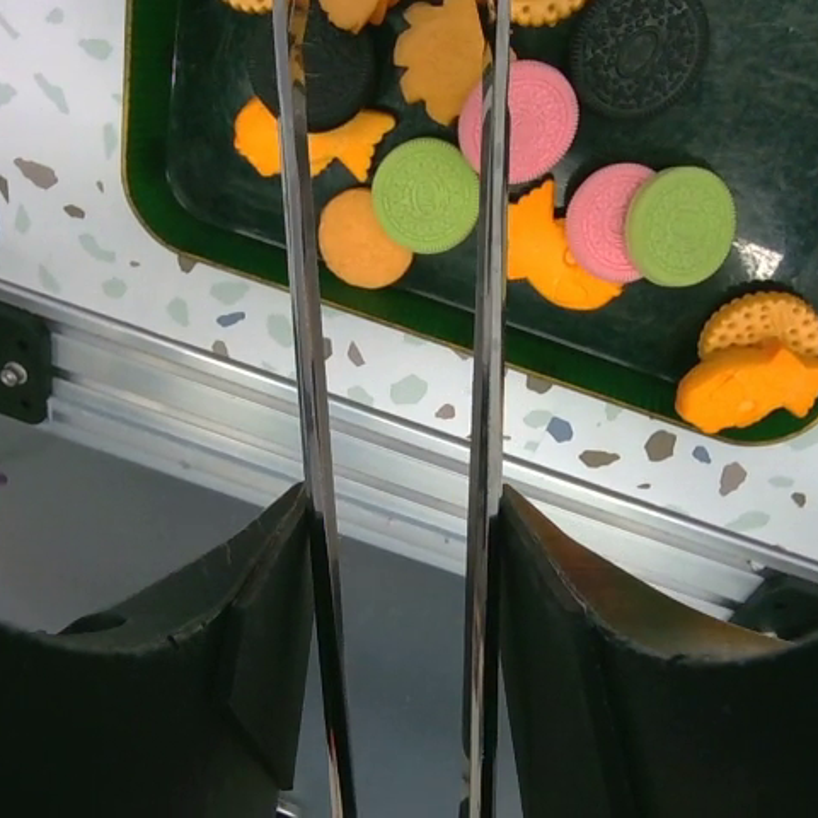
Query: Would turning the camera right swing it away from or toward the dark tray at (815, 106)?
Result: toward
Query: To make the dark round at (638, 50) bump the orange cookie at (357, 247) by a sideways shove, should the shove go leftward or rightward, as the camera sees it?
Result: leftward
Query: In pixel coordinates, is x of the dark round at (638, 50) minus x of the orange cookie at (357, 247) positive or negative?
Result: positive
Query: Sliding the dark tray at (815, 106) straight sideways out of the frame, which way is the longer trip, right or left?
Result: left
